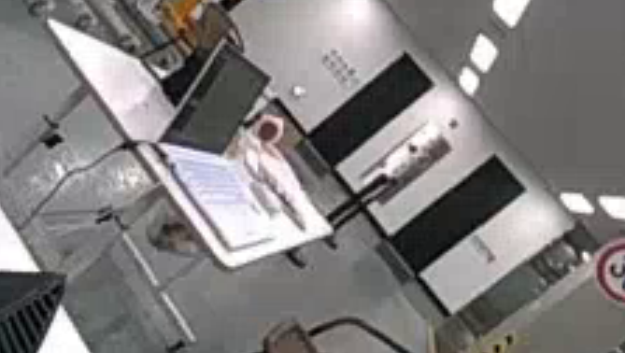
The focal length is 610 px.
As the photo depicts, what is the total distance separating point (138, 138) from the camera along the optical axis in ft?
3.61

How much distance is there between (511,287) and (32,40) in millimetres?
8197

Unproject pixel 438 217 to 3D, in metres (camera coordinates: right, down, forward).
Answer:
(1.889, 0.593, 9.437)

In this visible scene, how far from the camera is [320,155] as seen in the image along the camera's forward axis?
9.23 meters

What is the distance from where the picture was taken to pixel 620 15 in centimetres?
395.2

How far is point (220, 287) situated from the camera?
3.09m

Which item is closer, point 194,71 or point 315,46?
point 194,71

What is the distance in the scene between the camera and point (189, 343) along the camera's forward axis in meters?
2.27

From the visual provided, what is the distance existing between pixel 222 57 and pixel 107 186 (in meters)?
1.81

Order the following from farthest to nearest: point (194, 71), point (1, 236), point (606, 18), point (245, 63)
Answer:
1. point (606, 18)
2. point (194, 71)
3. point (245, 63)
4. point (1, 236)

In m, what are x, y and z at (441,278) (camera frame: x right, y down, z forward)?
(1.929, 1.525, 9.518)

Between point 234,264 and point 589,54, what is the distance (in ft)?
14.93

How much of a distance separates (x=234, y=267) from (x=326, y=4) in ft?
27.40

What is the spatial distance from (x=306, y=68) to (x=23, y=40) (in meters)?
6.36

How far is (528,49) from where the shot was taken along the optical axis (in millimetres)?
5946

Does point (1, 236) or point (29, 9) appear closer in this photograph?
point (1, 236)

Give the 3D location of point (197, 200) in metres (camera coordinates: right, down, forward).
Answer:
(-0.211, 0.042, 1.109)

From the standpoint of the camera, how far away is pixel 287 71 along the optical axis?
905.4 cm

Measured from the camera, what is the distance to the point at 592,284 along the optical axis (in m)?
7.56

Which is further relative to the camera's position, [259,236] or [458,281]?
[458,281]

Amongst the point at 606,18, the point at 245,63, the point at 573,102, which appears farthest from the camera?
the point at 573,102

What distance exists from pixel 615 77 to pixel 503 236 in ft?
16.46

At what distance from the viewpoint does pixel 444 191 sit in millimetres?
9390
